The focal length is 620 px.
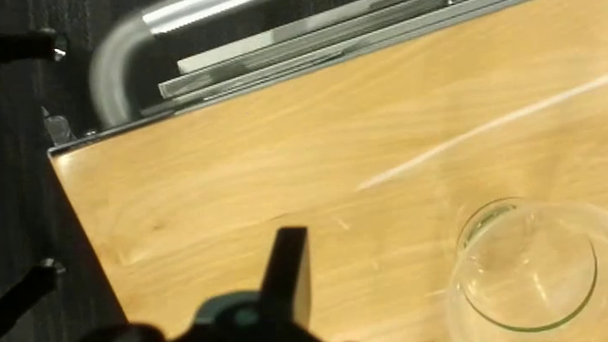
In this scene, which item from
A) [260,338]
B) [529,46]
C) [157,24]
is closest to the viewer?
[260,338]

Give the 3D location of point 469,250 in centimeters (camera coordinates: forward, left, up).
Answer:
(35.2, -9.7, -4.6)

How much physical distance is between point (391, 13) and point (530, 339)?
0.693 ft

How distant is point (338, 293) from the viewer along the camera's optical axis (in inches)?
14.42

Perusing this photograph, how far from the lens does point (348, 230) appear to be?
360 millimetres

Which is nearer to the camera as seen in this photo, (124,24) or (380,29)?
(380,29)

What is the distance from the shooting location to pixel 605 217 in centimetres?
33.8

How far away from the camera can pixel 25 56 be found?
1.174 meters

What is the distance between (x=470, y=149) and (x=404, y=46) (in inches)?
2.68

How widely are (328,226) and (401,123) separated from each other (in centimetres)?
7.3

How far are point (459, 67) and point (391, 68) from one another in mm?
38

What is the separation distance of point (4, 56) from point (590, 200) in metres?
1.027

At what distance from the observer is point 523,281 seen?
350 millimetres

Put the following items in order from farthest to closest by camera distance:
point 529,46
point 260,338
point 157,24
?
point 157,24
point 529,46
point 260,338

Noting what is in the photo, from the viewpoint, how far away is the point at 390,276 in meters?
0.361

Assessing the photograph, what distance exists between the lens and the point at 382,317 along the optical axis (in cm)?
36.5

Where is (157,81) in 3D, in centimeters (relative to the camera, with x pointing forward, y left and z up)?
(41.8, 9.1, 5.6)

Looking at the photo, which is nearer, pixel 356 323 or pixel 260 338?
pixel 260 338

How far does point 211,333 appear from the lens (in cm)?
11.0

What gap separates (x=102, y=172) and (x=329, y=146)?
131 mm

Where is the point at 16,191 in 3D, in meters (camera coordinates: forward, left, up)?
(1.383, 0.590, -0.047)

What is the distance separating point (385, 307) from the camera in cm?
36.4

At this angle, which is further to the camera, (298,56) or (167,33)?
(167,33)
